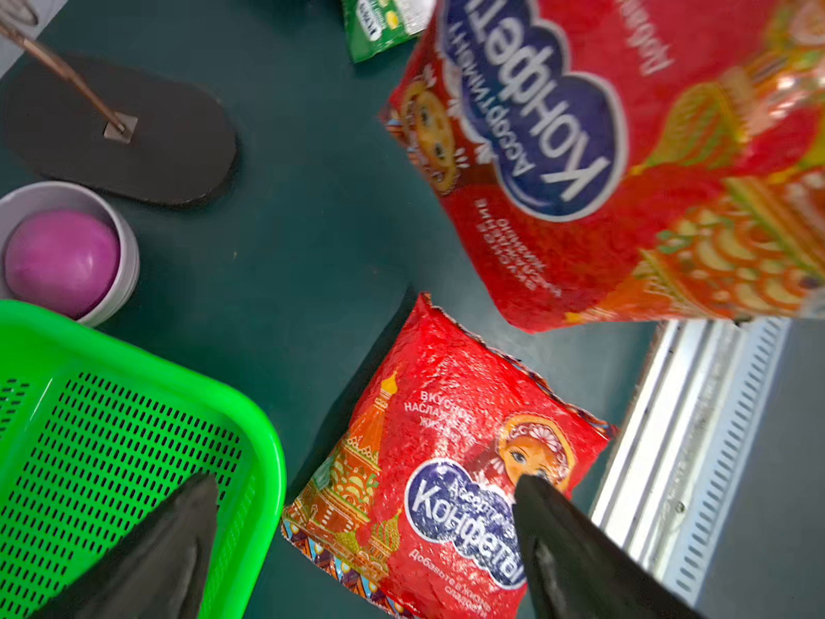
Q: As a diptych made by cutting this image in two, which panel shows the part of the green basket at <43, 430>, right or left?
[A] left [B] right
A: A
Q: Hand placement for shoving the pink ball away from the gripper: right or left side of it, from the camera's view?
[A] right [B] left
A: A
